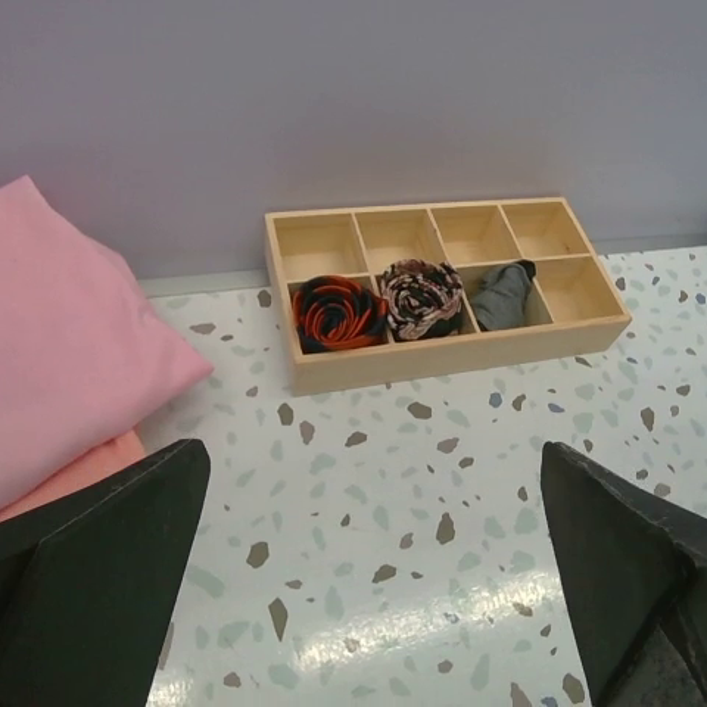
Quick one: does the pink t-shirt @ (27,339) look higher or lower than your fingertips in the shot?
higher
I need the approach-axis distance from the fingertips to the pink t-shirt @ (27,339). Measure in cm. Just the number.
17.9
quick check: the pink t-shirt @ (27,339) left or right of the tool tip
left
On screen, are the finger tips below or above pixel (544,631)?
above
